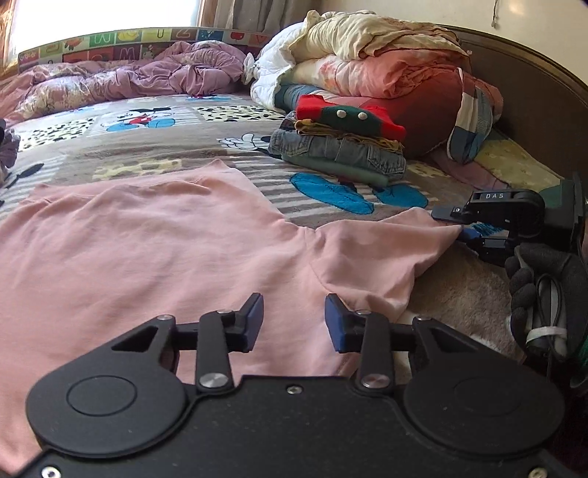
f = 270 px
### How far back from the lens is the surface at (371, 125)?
39.7 cm

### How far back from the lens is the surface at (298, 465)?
3.6 cm

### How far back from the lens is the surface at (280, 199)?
33.2 cm

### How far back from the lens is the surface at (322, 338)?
17.1 cm

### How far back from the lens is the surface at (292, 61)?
83.1 cm

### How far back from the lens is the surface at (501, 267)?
28.4 cm

